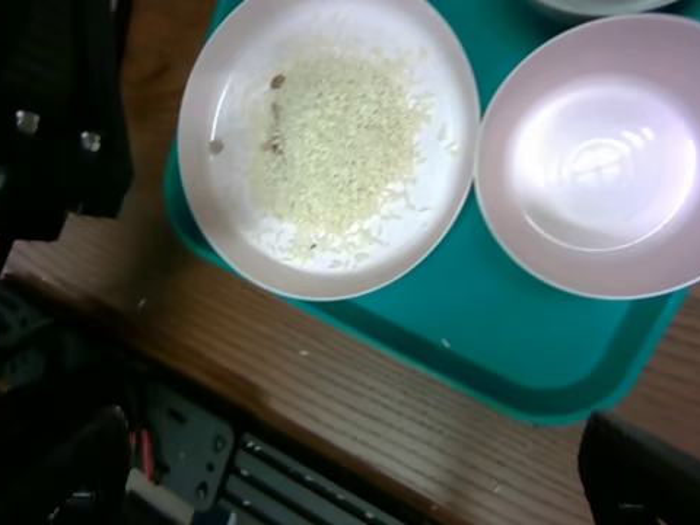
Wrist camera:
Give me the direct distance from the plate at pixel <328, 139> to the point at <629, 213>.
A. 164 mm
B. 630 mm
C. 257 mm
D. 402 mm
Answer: A
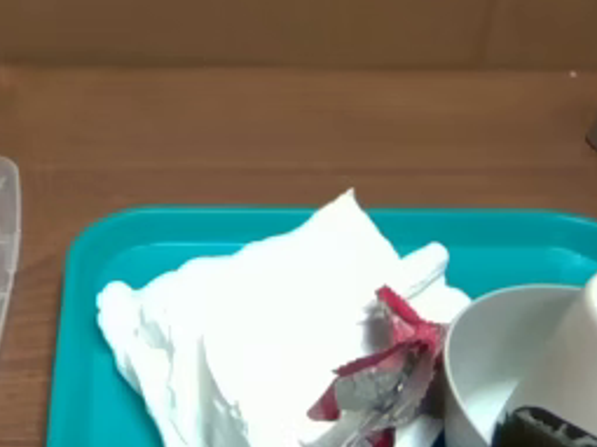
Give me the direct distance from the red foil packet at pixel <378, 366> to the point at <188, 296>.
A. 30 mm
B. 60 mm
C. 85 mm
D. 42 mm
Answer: C
